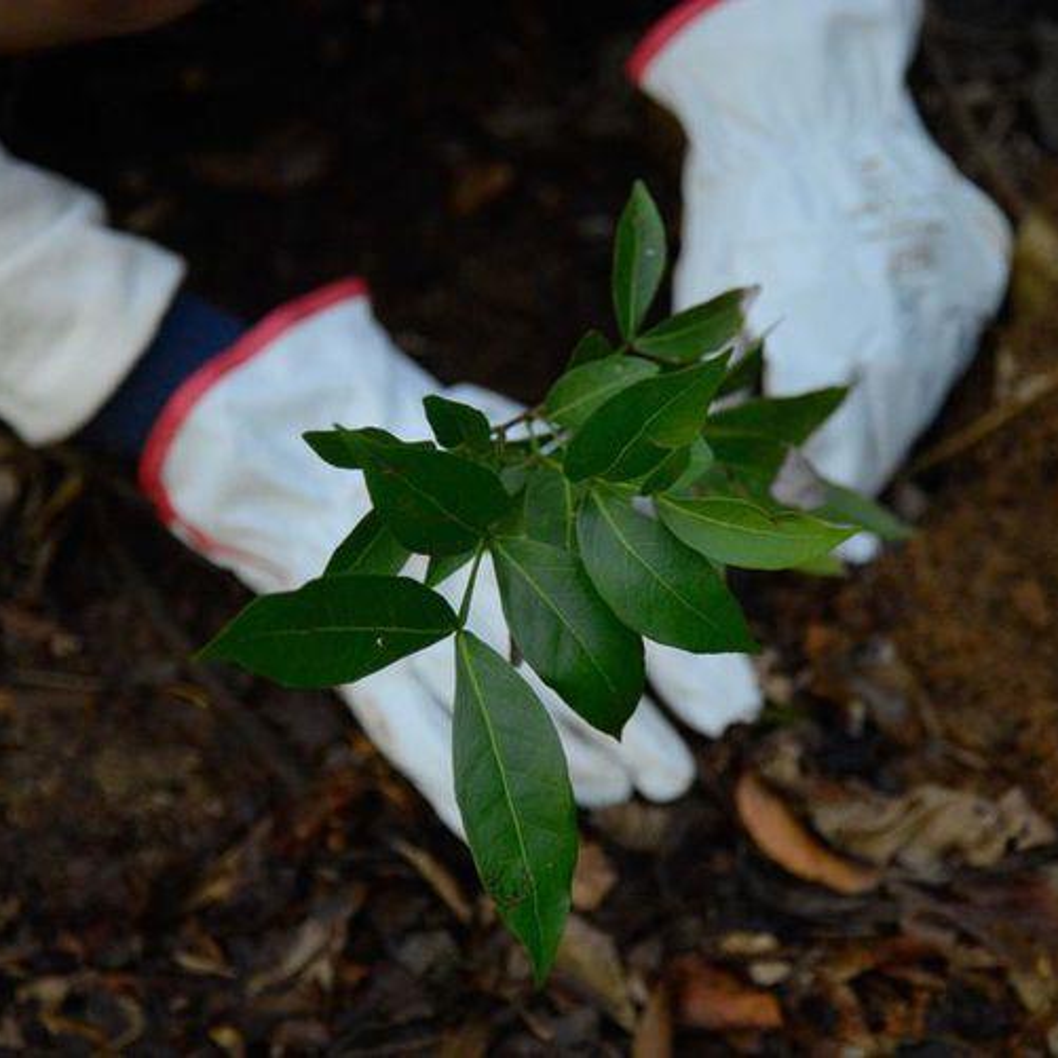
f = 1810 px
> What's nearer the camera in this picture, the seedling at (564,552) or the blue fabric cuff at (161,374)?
seedling
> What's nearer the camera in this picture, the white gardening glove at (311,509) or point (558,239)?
white gardening glove at (311,509)
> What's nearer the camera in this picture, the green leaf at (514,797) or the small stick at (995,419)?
green leaf
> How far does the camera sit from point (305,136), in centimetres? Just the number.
87.8
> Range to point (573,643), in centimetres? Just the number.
49.8
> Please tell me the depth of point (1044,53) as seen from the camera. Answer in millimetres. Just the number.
869
